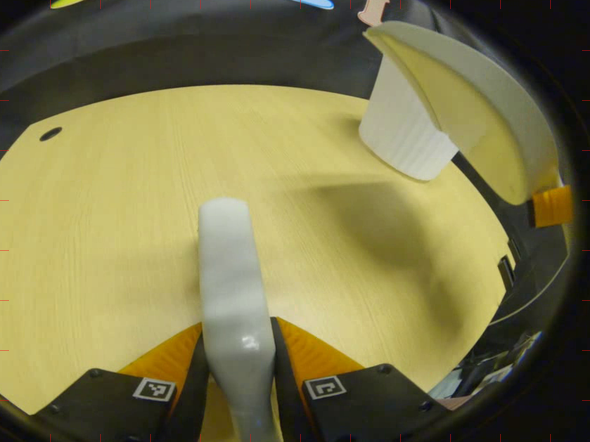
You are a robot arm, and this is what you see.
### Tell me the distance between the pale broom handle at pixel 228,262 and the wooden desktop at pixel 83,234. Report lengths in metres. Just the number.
0.166

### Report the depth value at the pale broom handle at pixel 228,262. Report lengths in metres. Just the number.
0.116

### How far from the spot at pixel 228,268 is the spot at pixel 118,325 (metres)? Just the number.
0.111

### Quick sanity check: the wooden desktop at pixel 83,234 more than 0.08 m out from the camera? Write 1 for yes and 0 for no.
1

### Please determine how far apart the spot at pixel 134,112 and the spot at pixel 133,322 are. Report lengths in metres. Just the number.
0.390

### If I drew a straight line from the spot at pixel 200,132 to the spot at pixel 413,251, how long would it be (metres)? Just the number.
0.333

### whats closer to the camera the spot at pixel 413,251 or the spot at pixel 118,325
spot at pixel 118,325

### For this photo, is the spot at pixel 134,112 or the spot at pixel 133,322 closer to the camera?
spot at pixel 133,322

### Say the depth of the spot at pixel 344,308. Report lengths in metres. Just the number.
0.177

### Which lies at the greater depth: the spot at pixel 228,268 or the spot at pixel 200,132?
spot at pixel 200,132

